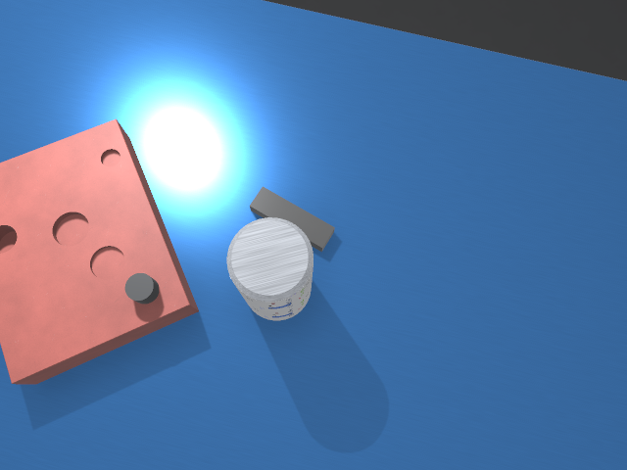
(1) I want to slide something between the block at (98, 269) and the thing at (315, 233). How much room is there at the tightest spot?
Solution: 0.09 meters.
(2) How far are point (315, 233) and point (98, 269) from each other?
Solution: 0.21 meters.
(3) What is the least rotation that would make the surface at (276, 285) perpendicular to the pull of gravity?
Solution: 0 deg.
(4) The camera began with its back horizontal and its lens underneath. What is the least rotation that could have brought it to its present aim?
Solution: 17 deg.
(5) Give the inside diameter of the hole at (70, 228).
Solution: 0.03 meters.
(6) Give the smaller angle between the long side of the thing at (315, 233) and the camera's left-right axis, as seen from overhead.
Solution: 31 deg.
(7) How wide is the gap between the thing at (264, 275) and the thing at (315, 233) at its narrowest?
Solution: 0.02 meters.
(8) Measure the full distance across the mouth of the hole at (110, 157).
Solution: 0.02 meters.
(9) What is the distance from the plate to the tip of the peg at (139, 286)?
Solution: 0.02 meters.
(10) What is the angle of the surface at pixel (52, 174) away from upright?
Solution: 90 deg.
